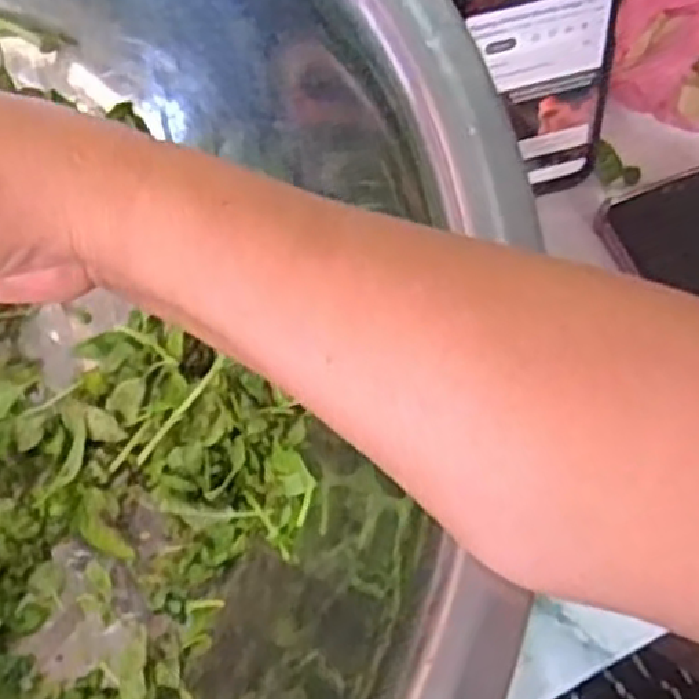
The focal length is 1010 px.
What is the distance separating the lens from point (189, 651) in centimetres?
42.2

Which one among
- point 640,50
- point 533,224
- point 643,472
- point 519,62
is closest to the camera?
point 643,472

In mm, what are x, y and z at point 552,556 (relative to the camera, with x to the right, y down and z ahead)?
(50, 51, 257)

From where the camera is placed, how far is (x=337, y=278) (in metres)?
0.249

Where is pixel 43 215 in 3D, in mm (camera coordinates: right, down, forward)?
(-75, -33, 246)

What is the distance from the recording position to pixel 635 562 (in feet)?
0.817

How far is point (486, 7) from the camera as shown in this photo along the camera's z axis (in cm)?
42.1

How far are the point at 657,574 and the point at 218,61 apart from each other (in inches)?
12.24

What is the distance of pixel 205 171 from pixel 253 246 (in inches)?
0.96

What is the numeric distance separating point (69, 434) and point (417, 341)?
0.830 ft

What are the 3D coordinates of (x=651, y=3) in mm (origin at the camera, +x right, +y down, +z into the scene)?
(147, -169, 486)

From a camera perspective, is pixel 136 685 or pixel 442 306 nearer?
pixel 442 306

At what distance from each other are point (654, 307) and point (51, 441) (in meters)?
0.292

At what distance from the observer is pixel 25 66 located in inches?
19.83

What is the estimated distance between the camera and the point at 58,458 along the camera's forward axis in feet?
1.472

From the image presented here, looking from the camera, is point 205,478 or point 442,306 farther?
point 205,478

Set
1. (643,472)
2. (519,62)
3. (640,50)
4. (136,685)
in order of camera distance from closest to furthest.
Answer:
(643,472), (136,685), (519,62), (640,50)

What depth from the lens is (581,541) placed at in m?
0.250

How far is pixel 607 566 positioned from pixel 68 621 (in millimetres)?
256

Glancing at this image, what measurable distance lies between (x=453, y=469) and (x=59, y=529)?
246 mm

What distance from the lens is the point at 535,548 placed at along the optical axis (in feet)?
0.843

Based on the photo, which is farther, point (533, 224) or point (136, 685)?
point (136, 685)

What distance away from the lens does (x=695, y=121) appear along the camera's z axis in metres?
0.504
